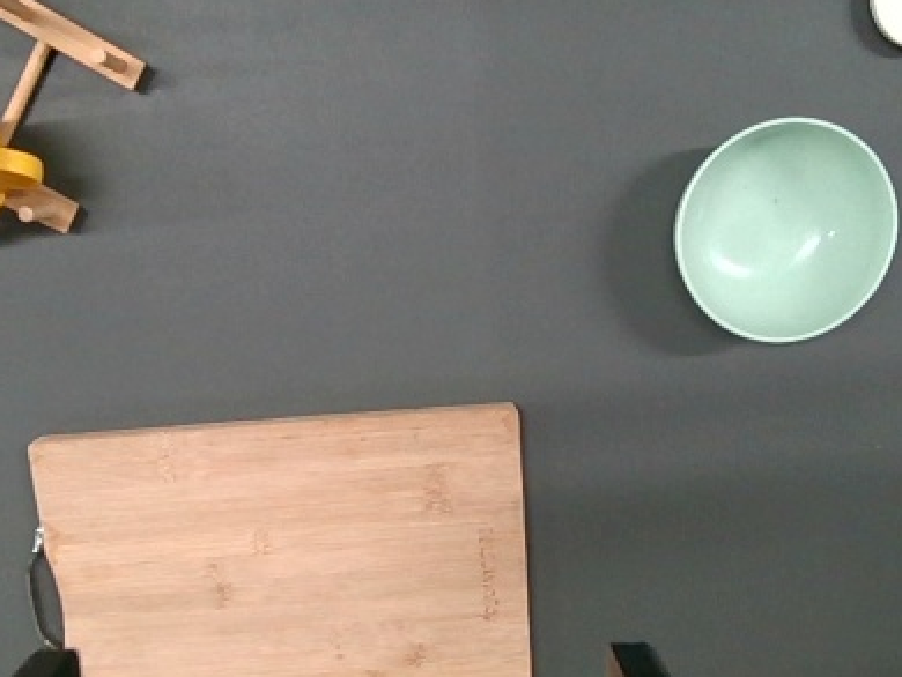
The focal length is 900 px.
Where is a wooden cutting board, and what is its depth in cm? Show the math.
Position in the image: (292, 576)
Edge pixels: (61, 596), (524, 564)
Span in the image = √((524 − 61)² + (596 − 564)²) = 464 px
True span ≈ 32.4 cm
Distance from the camera = focal length × true span ÷ span in the image = 900 × 32.4 ÷ 464 = 62.8 cm
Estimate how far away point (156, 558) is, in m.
0.617
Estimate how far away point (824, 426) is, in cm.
61.5
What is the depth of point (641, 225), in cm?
58.7
